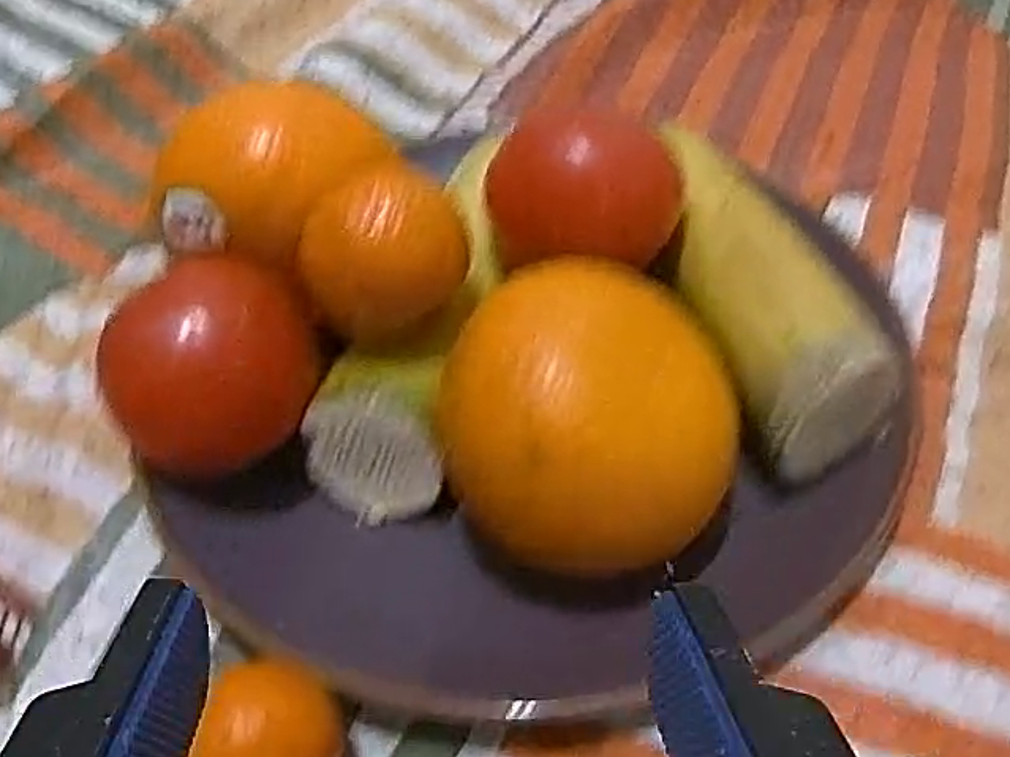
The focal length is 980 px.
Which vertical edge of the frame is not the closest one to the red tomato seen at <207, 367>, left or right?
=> Right
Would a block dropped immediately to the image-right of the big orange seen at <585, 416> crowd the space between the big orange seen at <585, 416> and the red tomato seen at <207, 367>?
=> No
